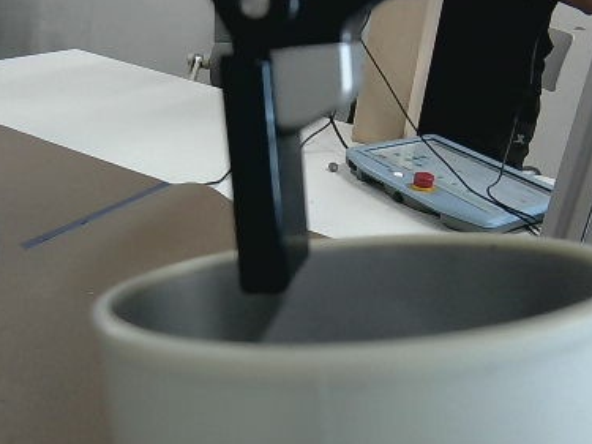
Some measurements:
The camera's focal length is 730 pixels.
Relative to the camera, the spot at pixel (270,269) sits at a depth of 5.5 inches.
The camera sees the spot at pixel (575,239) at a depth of 21.5 inches.
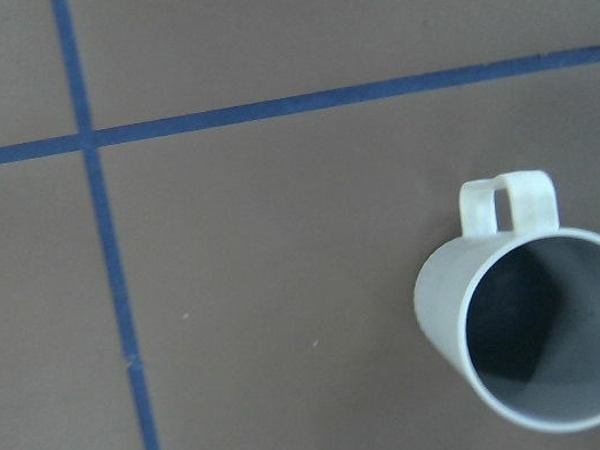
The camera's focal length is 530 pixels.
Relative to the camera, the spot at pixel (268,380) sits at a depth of 12.4 inches.
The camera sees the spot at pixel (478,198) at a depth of 11.6 inches.
